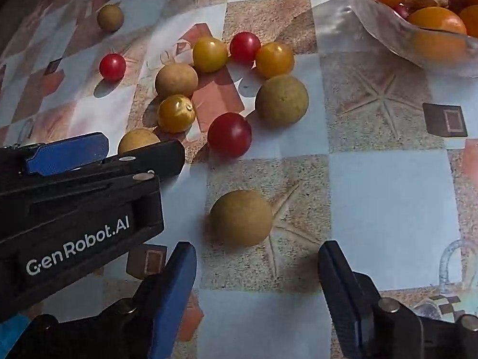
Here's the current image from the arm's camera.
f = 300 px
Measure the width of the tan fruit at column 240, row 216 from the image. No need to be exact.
1 in.
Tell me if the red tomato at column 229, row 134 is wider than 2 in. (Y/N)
N.
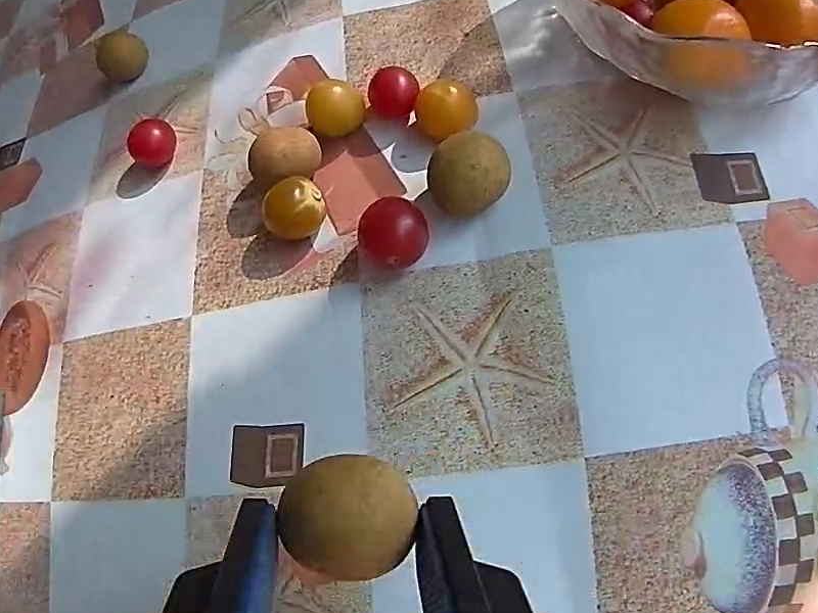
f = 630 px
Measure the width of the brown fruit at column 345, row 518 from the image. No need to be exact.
1 in.
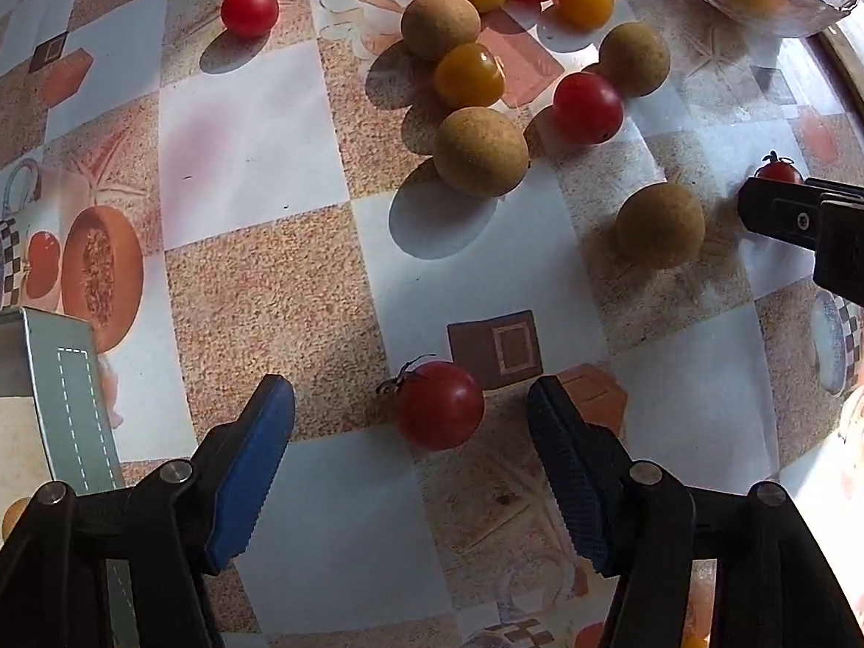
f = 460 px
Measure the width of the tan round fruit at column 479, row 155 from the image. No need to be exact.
1 in.
